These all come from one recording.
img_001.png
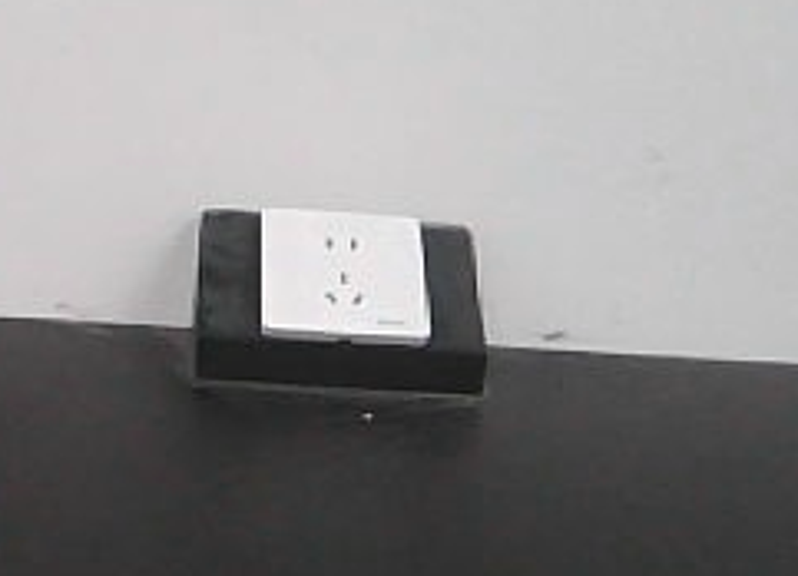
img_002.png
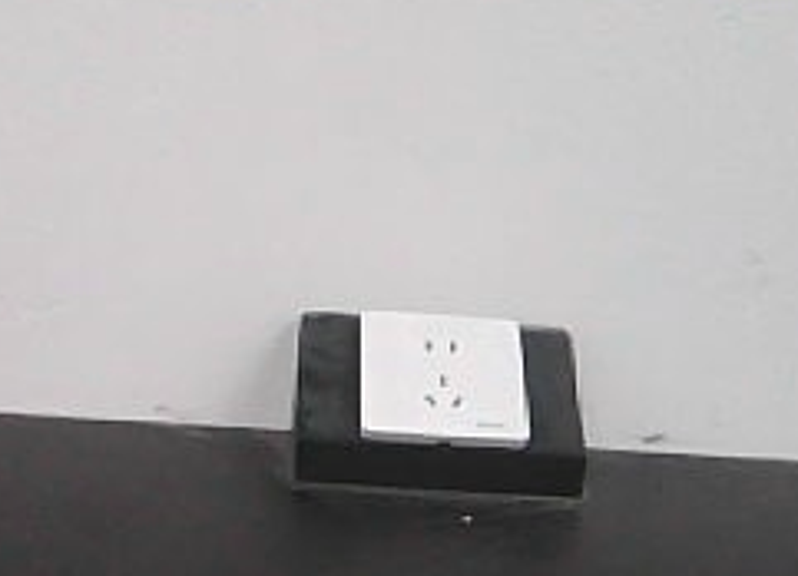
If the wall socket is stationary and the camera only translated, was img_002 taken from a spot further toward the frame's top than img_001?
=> Yes
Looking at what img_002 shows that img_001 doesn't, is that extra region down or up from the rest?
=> Up
